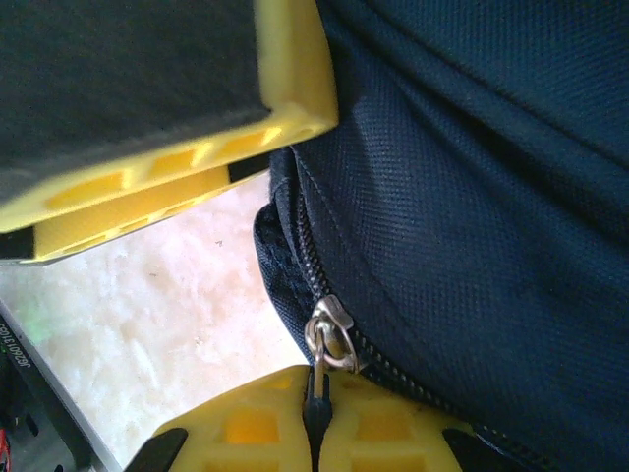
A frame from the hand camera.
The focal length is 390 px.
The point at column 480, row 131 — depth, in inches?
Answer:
approx. 2.5 inches
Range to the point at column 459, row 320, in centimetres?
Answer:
approx. 6.5 centimetres
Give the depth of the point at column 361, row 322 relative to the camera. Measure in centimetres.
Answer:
approx. 7.6 centimetres
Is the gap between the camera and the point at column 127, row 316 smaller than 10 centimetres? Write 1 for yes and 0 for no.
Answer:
0
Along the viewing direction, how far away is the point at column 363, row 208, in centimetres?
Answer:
approx. 7.3 centimetres
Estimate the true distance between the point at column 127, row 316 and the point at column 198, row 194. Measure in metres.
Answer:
approx. 0.150 metres
